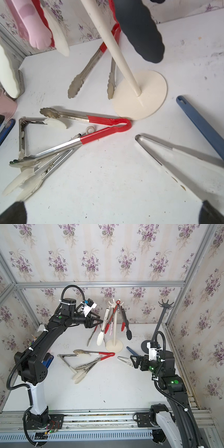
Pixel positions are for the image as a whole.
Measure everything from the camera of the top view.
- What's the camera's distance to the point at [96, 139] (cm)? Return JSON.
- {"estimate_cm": 42.7}
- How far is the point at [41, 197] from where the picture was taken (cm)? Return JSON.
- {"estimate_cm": 41.2}
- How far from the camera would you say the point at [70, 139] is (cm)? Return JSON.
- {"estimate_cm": 42.7}
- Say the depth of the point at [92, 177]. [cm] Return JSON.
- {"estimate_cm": 38.0}
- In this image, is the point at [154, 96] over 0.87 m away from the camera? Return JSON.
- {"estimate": false}
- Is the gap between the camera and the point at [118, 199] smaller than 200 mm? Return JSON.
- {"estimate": false}
